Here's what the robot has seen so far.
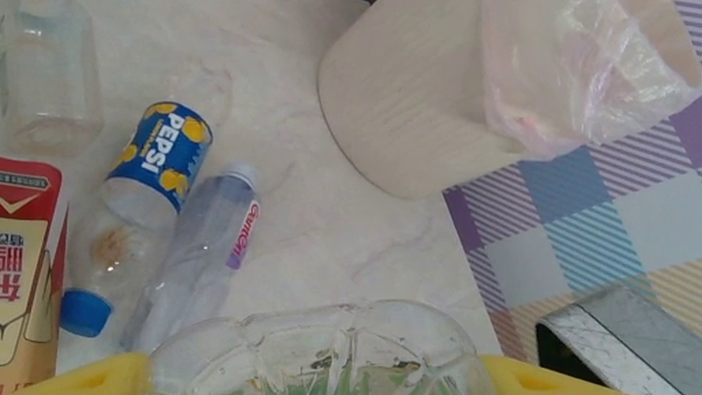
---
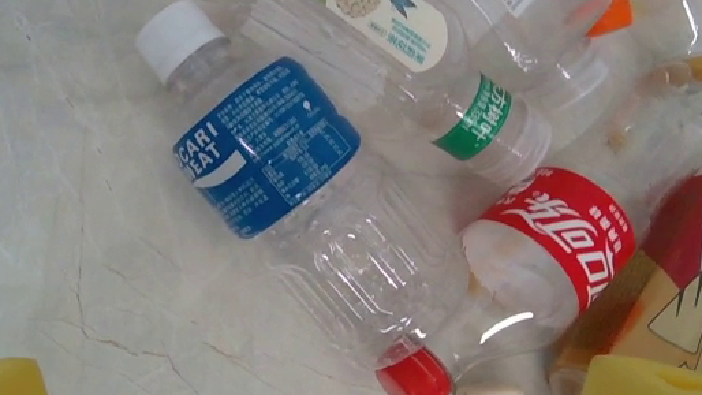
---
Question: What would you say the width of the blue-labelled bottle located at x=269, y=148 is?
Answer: About 60 mm across.

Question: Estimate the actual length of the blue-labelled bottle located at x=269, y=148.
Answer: Maybe 162 mm.

